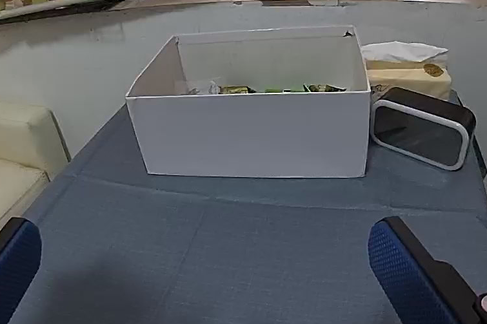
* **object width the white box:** 28.0cm.
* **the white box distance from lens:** 44.9cm.
